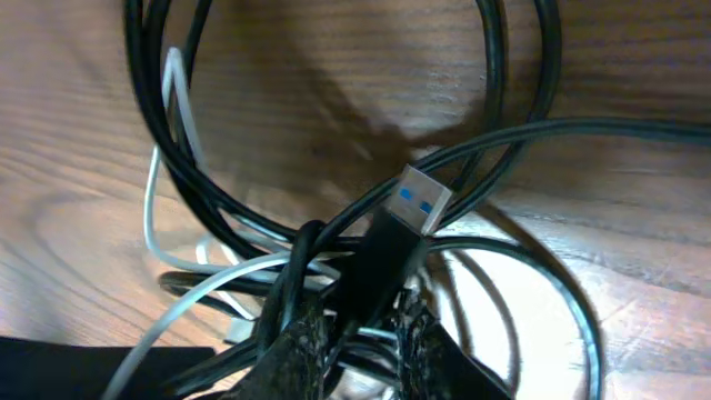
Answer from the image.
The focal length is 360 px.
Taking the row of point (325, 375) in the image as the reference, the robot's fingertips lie above it.
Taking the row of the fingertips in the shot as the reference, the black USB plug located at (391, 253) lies above it.
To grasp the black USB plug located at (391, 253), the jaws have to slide right.
